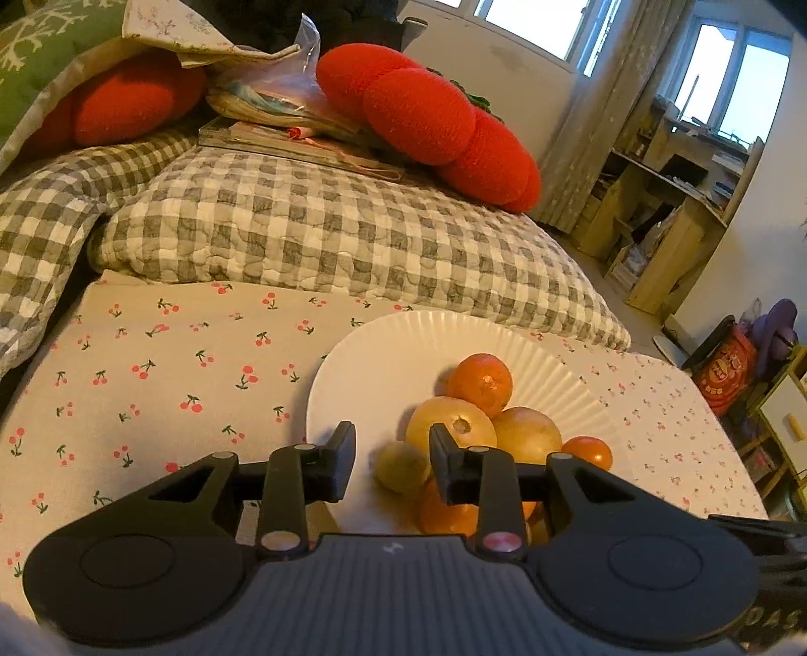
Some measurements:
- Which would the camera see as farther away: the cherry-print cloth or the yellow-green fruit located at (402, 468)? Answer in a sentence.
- Measured from the camera, the farther of the cherry-print cloth and the yellow-green fruit located at (402, 468) is the cherry-print cloth.
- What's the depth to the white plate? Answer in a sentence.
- The distance between the lens and the white plate is 233 millimeters.
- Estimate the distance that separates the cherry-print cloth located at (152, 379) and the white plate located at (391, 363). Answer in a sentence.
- From the cherry-print cloth located at (152, 379) to the white plate located at (391, 363) it is 152 millimeters.
